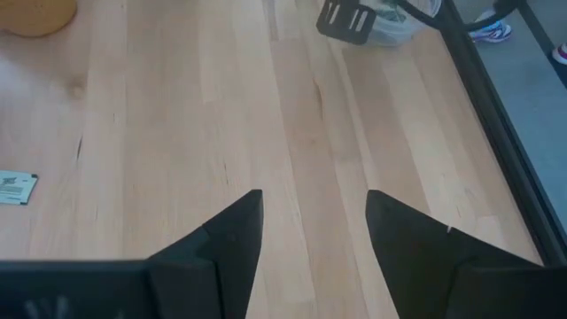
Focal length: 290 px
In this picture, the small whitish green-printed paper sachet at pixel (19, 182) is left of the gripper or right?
left
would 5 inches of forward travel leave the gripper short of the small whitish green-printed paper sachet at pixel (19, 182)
yep
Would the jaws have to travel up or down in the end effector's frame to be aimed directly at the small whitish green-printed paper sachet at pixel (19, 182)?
down
